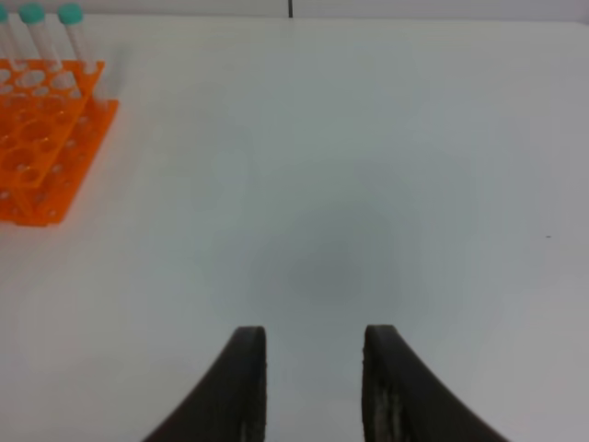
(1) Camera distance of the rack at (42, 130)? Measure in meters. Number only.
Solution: 0.450
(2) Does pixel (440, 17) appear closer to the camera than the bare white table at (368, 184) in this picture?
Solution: No
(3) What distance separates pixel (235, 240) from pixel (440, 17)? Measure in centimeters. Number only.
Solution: 37.3
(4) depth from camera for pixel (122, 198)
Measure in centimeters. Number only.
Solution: 46.3
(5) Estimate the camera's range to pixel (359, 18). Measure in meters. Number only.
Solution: 0.629
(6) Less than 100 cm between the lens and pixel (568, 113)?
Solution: Yes
